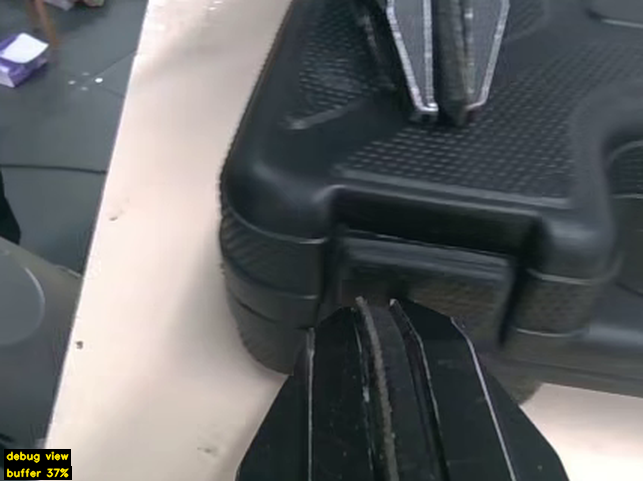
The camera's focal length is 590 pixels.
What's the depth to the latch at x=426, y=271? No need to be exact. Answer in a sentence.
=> By my estimate, the latch at x=426, y=271 is 10 centimeters from the camera.
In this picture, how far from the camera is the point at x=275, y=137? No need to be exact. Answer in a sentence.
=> Looking through the camera, the point at x=275, y=137 is about 10 centimeters away.
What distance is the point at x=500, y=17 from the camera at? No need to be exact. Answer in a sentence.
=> The range from the camera to the point at x=500, y=17 is 10 centimeters.
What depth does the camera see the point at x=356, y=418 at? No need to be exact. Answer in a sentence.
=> Measured from the camera, the point at x=356, y=418 is 6 centimeters away.
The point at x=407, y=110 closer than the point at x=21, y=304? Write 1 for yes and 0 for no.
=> 1
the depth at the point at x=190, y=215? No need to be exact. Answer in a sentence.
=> The point at x=190, y=215 is at a depth of 17 centimeters.
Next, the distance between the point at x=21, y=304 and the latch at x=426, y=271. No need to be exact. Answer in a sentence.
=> The distance separating the point at x=21, y=304 and the latch at x=426, y=271 is roughly 28 centimeters.
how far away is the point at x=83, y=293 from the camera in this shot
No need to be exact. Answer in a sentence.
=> Seen from the camera, the point at x=83, y=293 lies at a depth of 15 centimeters.
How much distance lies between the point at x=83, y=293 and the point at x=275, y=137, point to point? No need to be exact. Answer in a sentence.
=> The segment joining the point at x=83, y=293 and the point at x=275, y=137 has a length of 7 centimeters.
